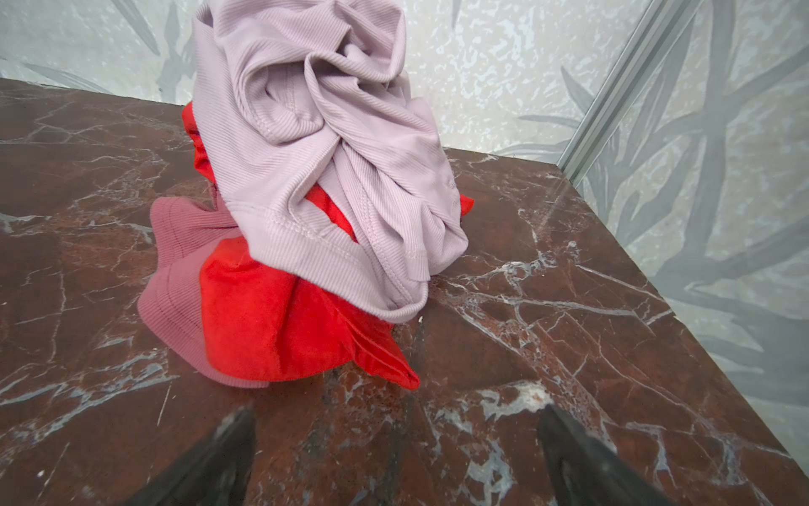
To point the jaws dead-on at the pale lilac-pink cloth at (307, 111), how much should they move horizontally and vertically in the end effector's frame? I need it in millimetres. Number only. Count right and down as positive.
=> (-53, -82)
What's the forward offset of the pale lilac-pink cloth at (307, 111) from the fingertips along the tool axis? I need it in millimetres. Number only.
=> 142
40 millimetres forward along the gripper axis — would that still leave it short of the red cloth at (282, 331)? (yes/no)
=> Yes.
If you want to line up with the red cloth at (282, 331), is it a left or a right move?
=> left
